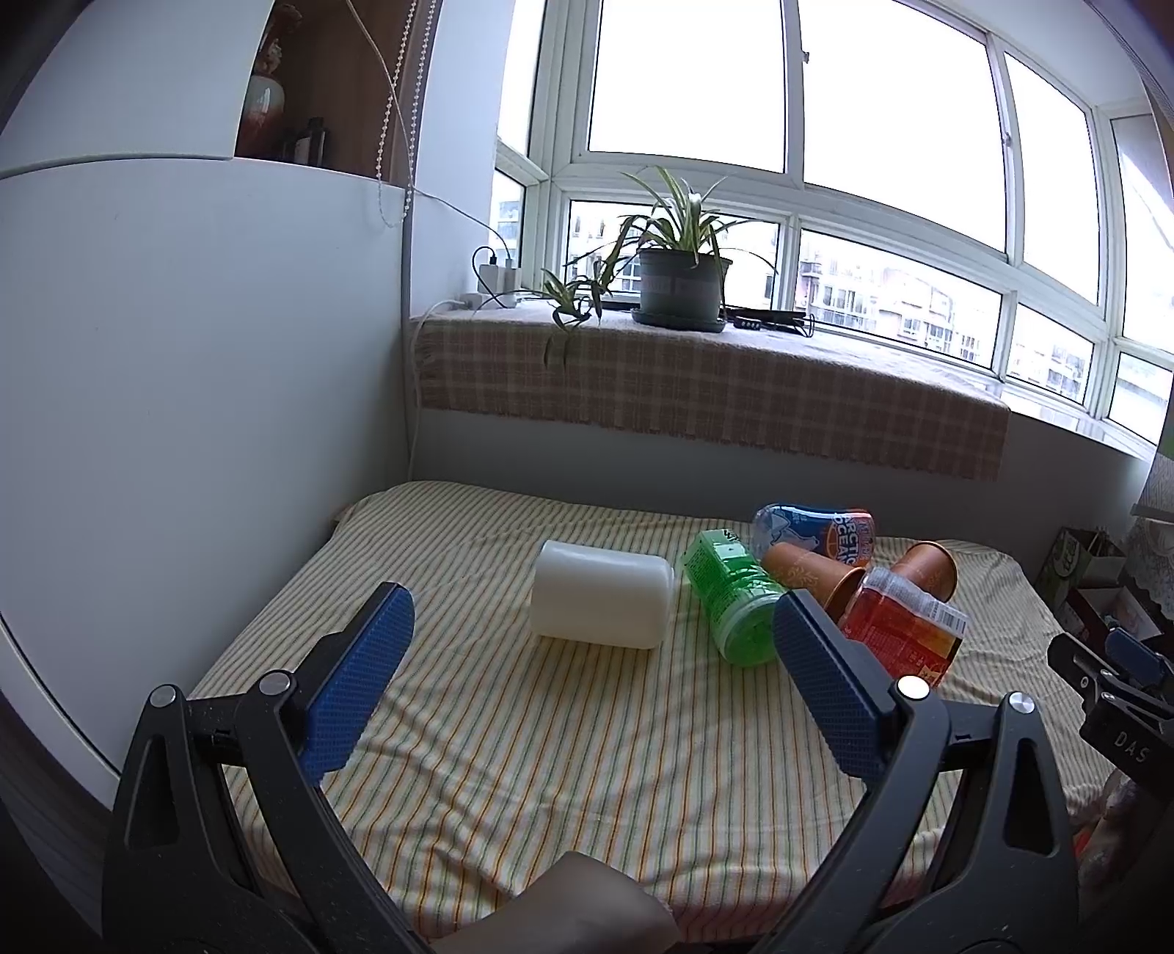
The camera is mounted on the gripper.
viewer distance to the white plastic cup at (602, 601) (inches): 12
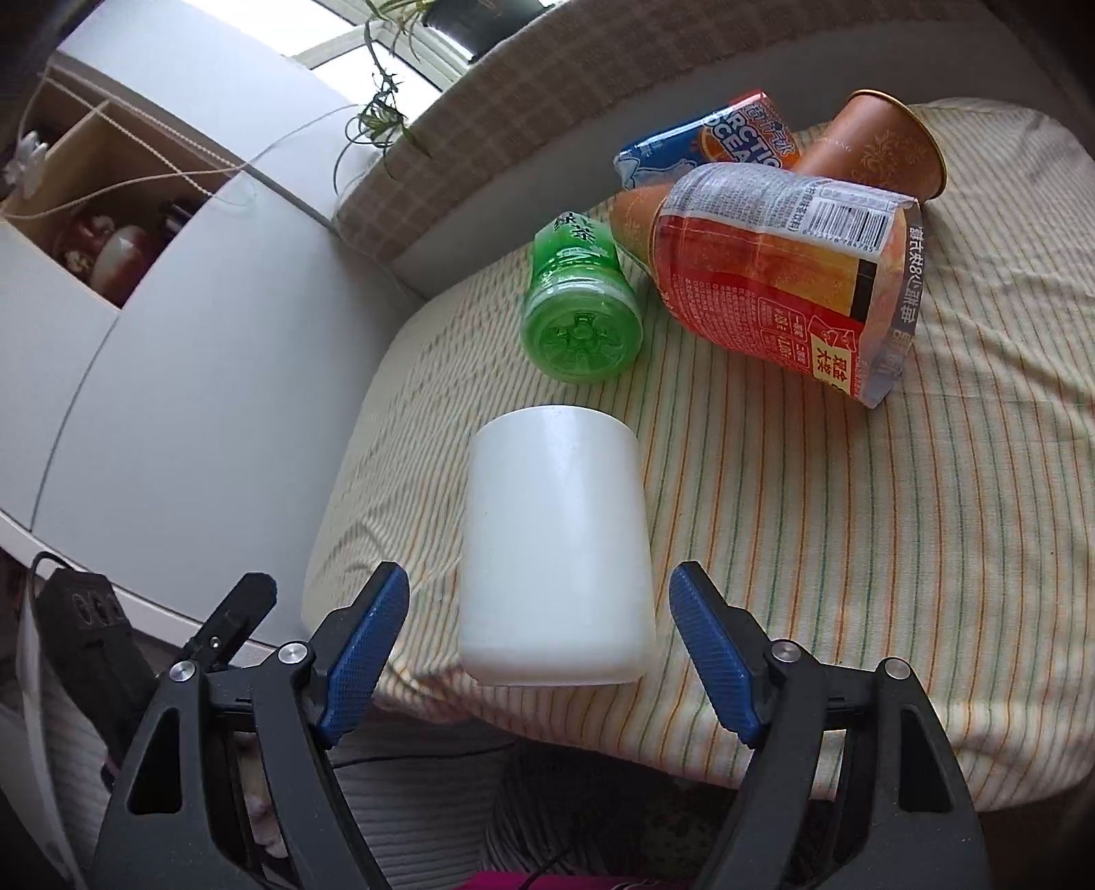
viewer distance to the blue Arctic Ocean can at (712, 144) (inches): 8
